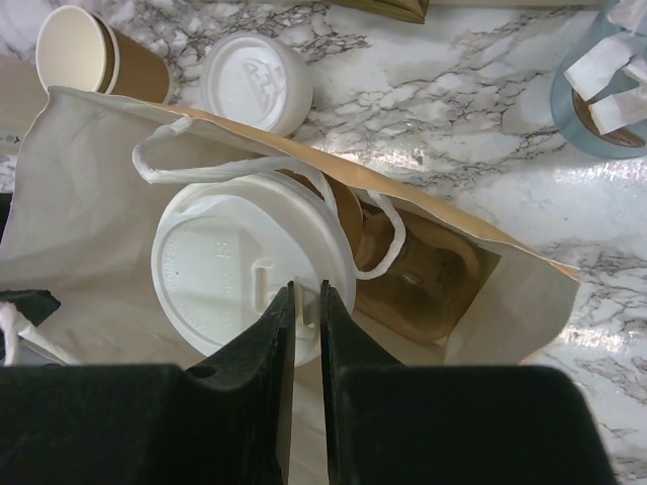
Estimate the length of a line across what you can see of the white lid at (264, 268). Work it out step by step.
True span ≈ 8.5 cm
Edges: (152, 268), (353, 268)
Span in the image = 353 - 152 = 201 px
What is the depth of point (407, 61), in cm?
36.2
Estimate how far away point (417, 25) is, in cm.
35.6
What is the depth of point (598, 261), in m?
0.33
